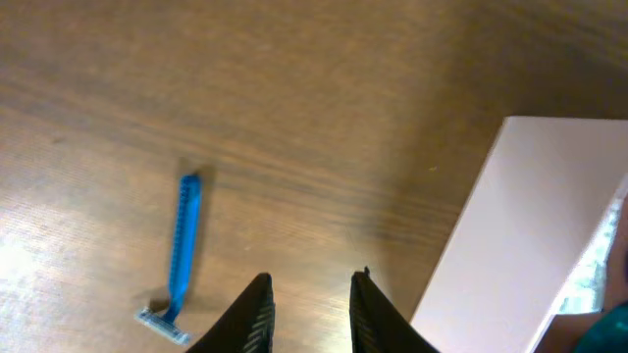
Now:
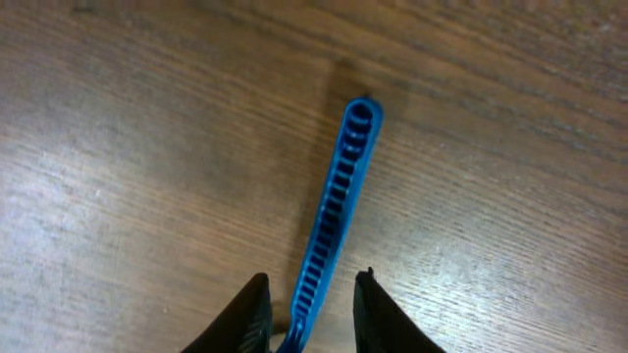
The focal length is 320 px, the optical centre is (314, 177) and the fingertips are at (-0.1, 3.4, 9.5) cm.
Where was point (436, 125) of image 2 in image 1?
[232, 185]
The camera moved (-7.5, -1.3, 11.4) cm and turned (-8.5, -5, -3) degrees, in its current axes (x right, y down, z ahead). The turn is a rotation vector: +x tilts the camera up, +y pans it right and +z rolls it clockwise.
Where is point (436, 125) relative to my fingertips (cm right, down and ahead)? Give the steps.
Match in image 1: (232, 185)
Lens distortion: small
With the camera's turn undone = (232, 185) rotated by (8.5, 5, 3) degrees = (262, 134)
Parallax in x = 262 - 436 = -174 px
Pixels from centre = 262 - 314 = -52 px
Depth = (focal length * move right - pixels from centre * move ahead) / parallax = (320 * (-7.5) - (-52) * 11.4) / (-174) = (-2400 - (-592.8)) / (-174) = -1807.2 / (-174) = 10.4 cm
Right of the camera = (x - centre x) * depth / focal length = (436 - 314) * 10.4 / 320 = 4.0 cm
Down from the camera = (y - centre y) * depth / focal length = (125 - 177) * 10.4 / 320 = -1.7 cm
From the fingertips = (right, down, depth) - fingertips = (4.0, -1.7, 10.4) - (-0.1, 3.4, 9.5) = (4.1, -5.1, 0.9) cm
Between the fingers? no
